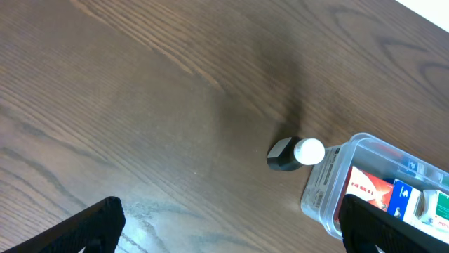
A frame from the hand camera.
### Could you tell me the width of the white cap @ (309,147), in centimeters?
about 3.3 cm

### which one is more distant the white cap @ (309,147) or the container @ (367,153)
the container

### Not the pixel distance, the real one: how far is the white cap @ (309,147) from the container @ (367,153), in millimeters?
about 122 mm

